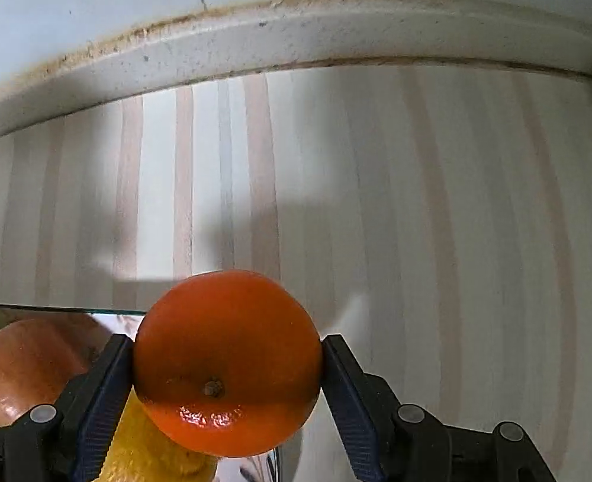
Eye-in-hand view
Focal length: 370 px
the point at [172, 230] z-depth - 19.4 cm
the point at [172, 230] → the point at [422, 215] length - 13.7 cm
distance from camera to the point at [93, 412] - 7.0 cm
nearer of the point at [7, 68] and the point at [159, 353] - the point at [159, 353]
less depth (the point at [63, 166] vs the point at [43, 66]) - the point at [43, 66]
